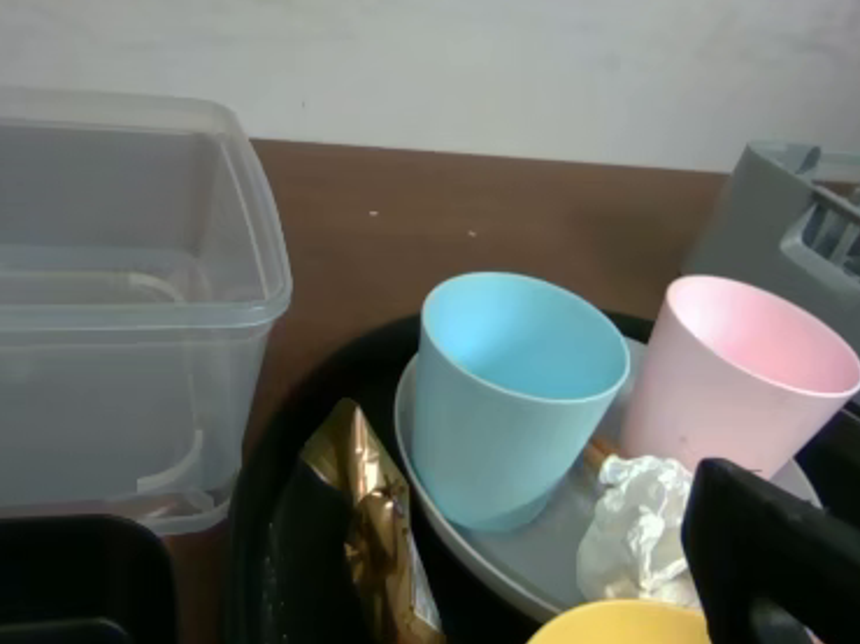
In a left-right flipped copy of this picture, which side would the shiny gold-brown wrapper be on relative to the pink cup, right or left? right
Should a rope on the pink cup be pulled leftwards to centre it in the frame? yes
